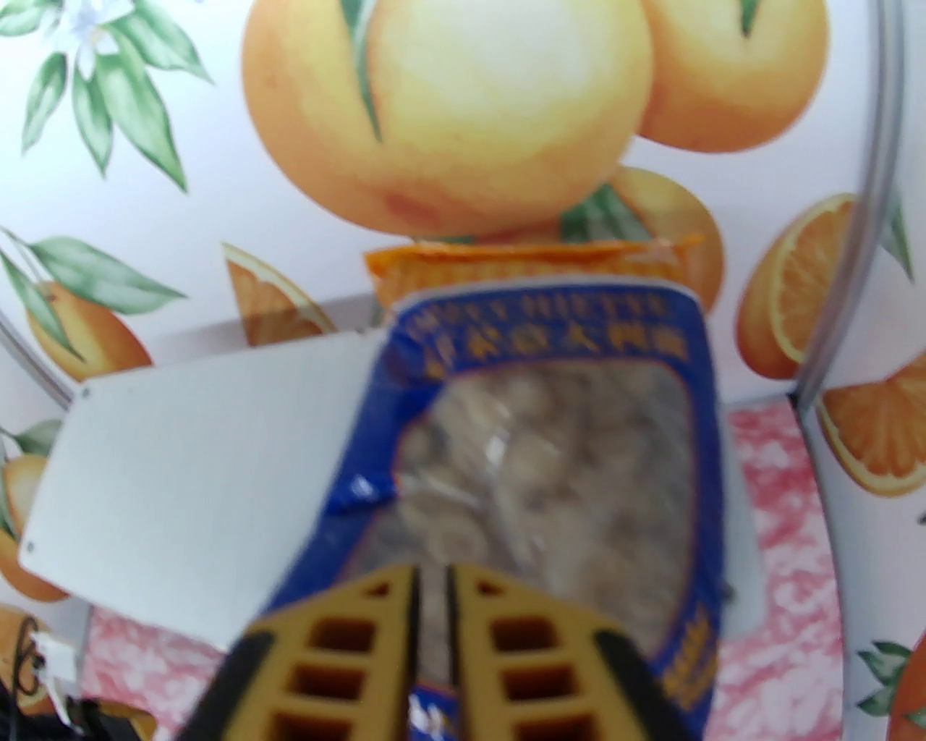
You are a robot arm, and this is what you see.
The gap from the gripper tips to the top board at <217, 464> is around 8.5 in.
